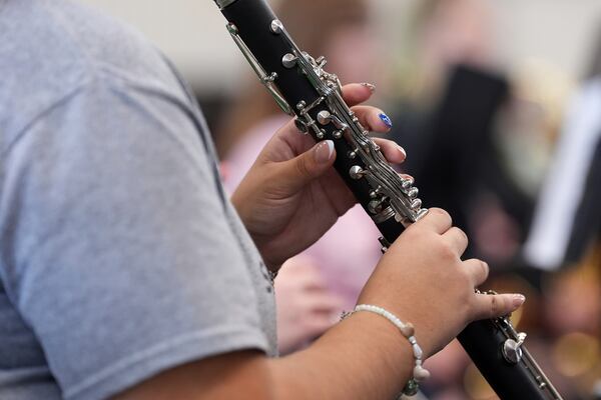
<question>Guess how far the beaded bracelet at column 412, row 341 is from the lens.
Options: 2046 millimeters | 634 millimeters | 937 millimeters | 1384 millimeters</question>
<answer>937 millimeters</answer>
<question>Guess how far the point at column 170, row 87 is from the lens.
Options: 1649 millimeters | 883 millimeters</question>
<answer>883 millimeters</answer>
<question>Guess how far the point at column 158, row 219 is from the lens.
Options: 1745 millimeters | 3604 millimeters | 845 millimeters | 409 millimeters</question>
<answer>845 millimeters</answer>
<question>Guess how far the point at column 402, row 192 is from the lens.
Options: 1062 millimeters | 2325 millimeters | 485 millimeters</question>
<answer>1062 millimeters</answer>
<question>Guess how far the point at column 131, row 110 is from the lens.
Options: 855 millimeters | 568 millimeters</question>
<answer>855 millimeters</answer>
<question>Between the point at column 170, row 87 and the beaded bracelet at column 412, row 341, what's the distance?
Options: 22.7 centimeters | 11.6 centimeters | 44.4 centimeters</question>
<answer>22.7 centimeters</answer>
